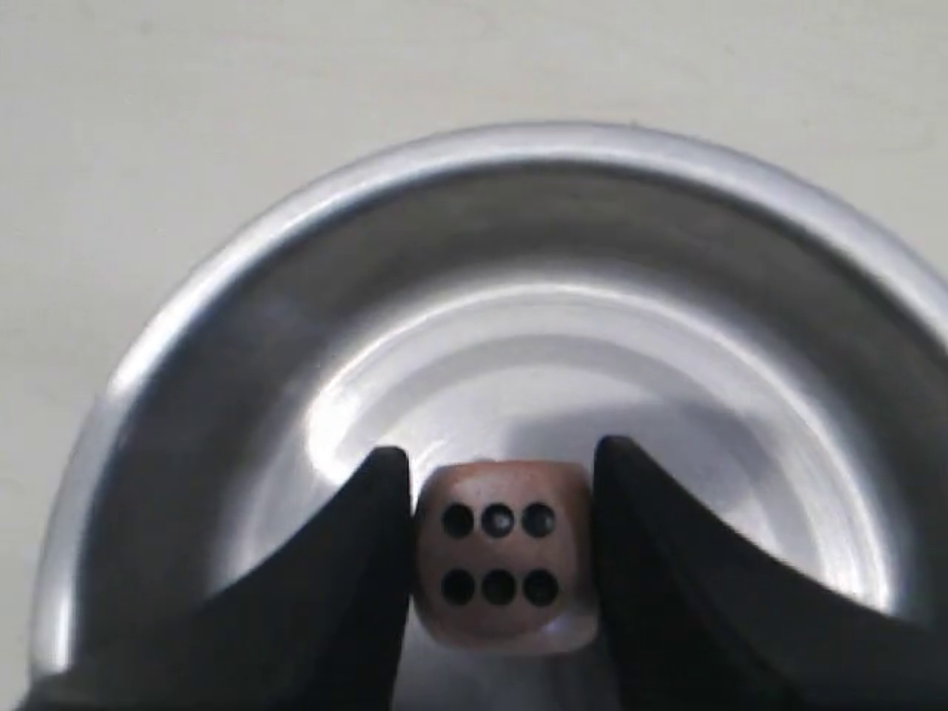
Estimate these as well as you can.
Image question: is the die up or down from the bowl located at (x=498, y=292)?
down
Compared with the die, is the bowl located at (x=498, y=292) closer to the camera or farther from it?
farther
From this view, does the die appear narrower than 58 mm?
yes
